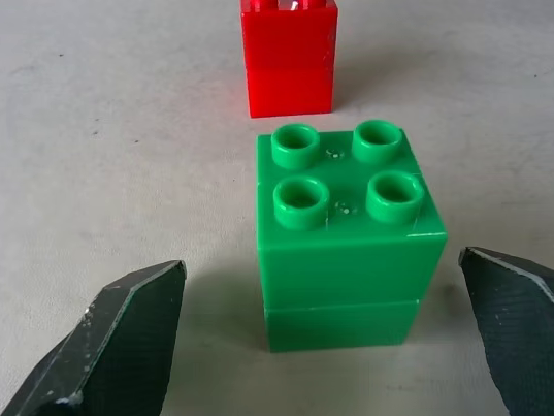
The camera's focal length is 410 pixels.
Of the red cube @ x=290, y=35 and the green cube @ x=352, y=234, the one farther from the camera is the red cube.
A ruler laid along the green cube @ x=352, y=234 would read about 0.049m.
Taking depth into account, the red cube @ x=290, y=35 and the green cube @ x=352, y=234 are 0.089m apart.
A gripper closing on the green cube @ x=352, y=234 needs an opening of about 0.033m.
